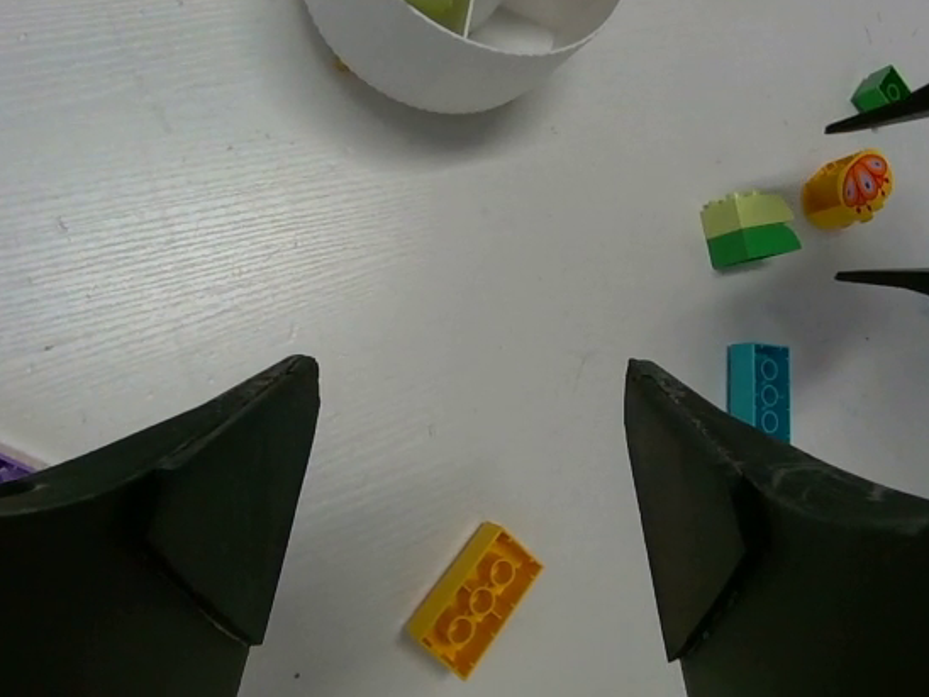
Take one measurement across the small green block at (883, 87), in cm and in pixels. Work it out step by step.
Physical span ~ 3.9 cm
Edge pixels: (853, 103), (901, 79)
Span in pixels = sqrt((901 - 853)**2 + (103 - 79)**2) = 54 px
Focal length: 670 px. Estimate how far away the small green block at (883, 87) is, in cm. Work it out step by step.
Depth = focal length * physical span / span in pixels = 670 * 3.9 / 54 = 48.4 cm
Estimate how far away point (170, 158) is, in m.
0.30
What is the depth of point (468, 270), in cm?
36.0
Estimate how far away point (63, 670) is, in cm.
6.7
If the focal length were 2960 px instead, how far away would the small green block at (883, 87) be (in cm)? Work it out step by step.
Depth = focal length * physical span / span in pixels = 2960 * 3.9 / 54 = 213.8 cm
